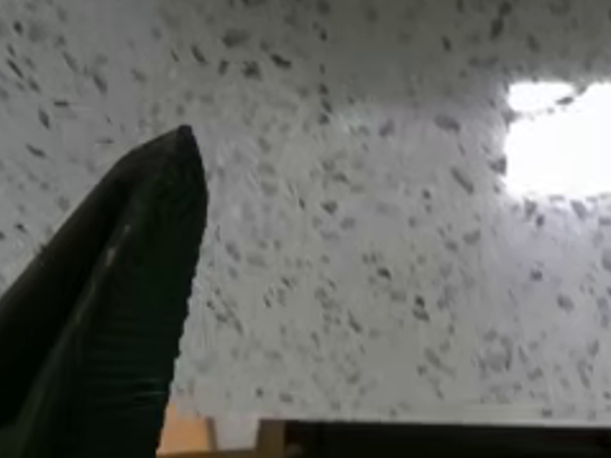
1. Given 30cm, is the point at (157,6) nearer the camera than that?
Yes.
2. Is the point at (476,147) more distant from the camera than 7cm?
Yes.
3. How far away does the point at (6,415) sit from the point where this was shot?
Approximately 8.2cm.
4. Depth estimate for the point at (24,78), please.
Approximately 17.1cm.
